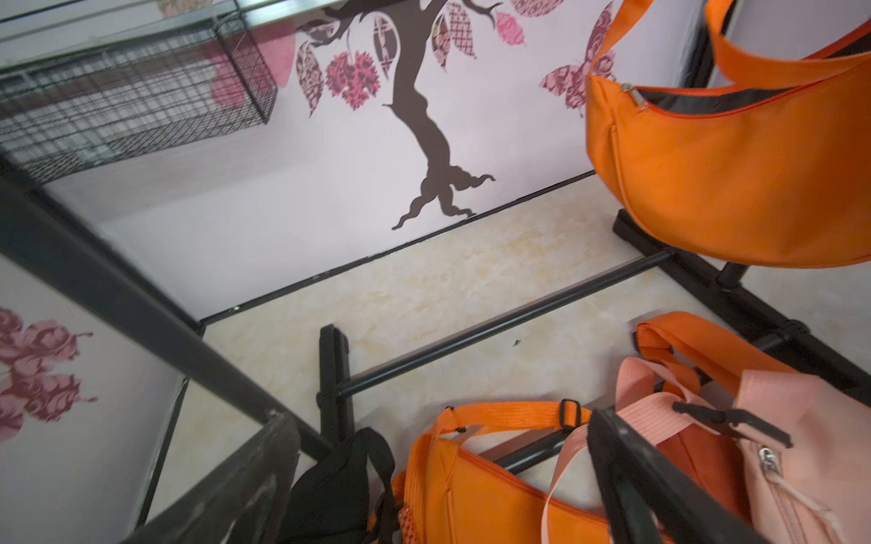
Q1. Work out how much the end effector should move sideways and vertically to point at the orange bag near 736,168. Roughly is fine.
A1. Just 263 millimeters to the right and 35 millimeters up.

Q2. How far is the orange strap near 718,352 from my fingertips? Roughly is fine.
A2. 404 millimeters, roughly.

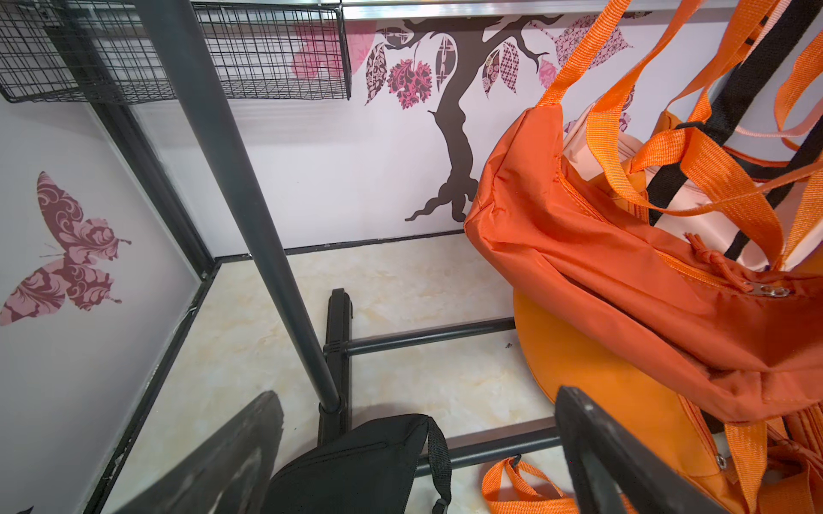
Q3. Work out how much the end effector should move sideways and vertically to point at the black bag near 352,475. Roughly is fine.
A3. Just 64 millimeters to the left and 246 millimeters down.

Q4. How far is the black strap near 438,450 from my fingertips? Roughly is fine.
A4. 273 millimeters, roughly.

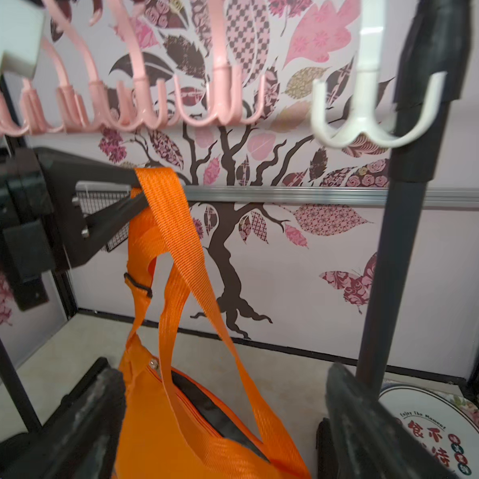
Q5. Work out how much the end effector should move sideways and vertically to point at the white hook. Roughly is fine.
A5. Just 83 millimeters to the right and 69 millimeters up.

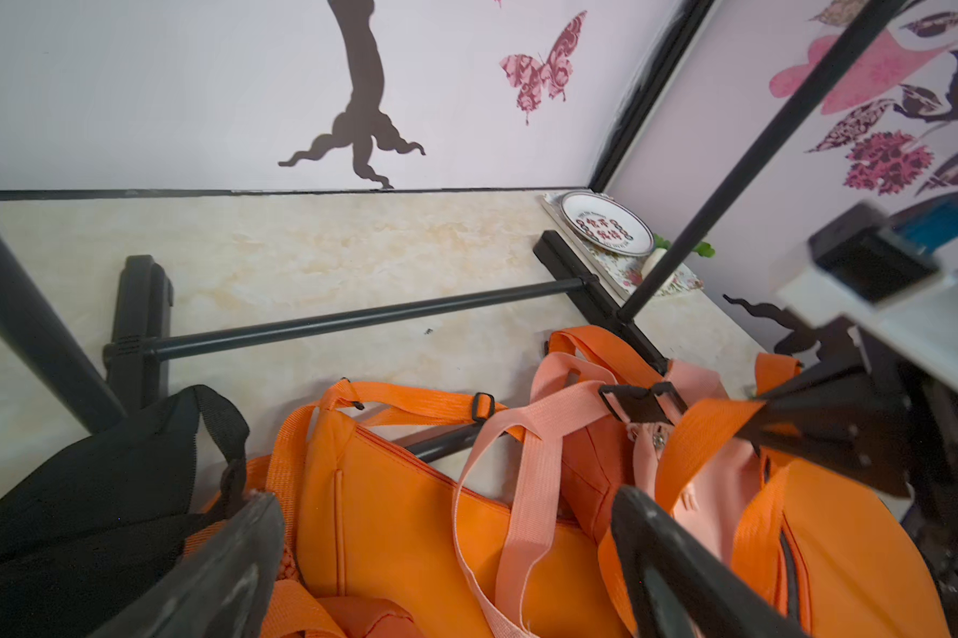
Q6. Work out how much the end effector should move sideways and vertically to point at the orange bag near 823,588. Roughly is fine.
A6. Just 294 millimeters to the right and 218 millimeters down.

